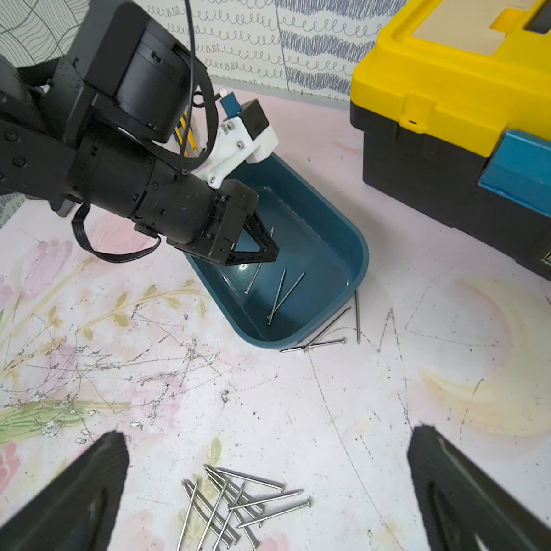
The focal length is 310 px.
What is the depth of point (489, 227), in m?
0.329
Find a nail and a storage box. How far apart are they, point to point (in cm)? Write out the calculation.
Nail: at (306, 503), depth ≈ 29.4 cm
Storage box: at (530, 113), depth ≈ 22.3 cm
Offset across the image ≈ 34.9 cm
Depth offset = 29.4 − 22.3 = 7.1 cm
Total distance = √(offset across the image² + depth offset²) = √(34.9² + 7.1²) = 35.6 cm
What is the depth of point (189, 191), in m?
0.251
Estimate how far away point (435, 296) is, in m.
0.347
